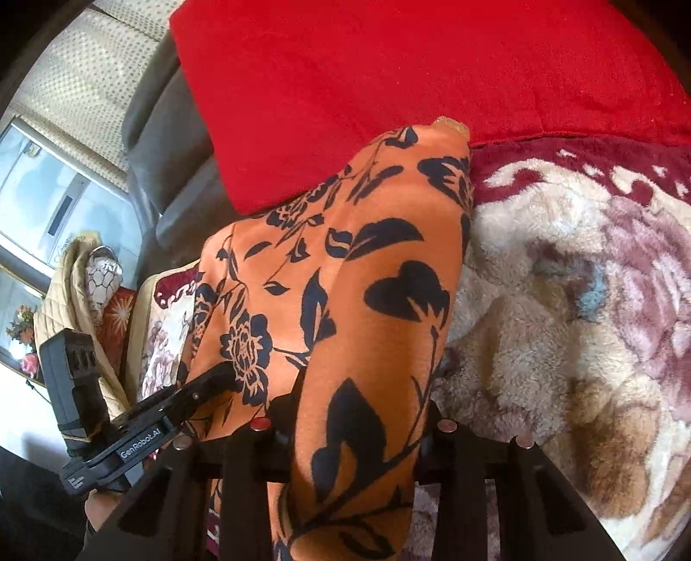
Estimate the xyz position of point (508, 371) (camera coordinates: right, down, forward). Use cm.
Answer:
(7.8, 3.3, 11.1)

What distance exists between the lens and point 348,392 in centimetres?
7.0

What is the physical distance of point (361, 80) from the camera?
0.192 m

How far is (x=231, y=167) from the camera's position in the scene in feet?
1.035

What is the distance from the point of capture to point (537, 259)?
4.73 inches

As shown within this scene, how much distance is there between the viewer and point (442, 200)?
0.095 meters

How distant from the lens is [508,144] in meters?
0.179

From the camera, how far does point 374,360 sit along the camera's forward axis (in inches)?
2.84

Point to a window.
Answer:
(48, 194)

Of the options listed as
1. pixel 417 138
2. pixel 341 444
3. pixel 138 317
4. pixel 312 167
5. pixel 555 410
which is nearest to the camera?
pixel 341 444

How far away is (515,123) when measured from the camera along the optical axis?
16.9 centimetres

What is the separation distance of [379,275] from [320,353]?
30 millimetres

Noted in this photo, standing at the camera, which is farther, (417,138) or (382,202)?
(417,138)

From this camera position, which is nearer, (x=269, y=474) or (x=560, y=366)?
(x=269, y=474)

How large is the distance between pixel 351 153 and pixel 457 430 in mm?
266

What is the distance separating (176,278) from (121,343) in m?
0.322

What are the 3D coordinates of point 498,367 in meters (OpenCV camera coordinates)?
(0.075, 0.032, 0.116)

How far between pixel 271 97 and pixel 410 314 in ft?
1.037
